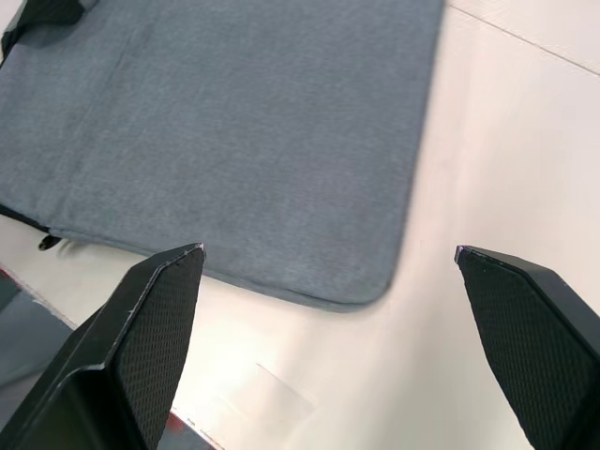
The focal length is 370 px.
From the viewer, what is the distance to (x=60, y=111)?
0.743 feet

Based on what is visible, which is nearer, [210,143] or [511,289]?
[511,289]

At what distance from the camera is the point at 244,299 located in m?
0.211

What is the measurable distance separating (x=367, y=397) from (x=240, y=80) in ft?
0.671

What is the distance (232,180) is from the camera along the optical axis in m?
0.211

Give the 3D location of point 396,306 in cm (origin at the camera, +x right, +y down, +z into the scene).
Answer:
(5.4, 4.7, 20.8)

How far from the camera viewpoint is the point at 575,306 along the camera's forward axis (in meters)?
0.068

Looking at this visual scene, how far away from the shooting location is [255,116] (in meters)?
0.237

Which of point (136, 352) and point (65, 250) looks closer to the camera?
point (136, 352)

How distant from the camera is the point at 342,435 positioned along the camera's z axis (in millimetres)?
185

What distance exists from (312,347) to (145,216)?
117 mm

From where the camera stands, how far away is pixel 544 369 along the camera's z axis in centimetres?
6.9

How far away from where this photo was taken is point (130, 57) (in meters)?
0.241

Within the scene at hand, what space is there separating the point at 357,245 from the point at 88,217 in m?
0.149

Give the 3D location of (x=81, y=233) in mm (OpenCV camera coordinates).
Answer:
(-123, 6, 207)

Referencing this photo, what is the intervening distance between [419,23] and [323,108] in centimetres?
10.6

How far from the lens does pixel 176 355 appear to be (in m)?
0.081

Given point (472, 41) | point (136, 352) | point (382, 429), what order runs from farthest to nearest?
point (472, 41) → point (382, 429) → point (136, 352)

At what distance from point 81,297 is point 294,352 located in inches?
4.98

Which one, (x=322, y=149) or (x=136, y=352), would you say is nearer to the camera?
(x=136, y=352)

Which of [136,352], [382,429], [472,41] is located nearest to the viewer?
[136,352]

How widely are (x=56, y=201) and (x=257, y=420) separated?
0.162 m

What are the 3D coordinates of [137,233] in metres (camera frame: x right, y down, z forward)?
(-0.088, 0.006, 0.201)
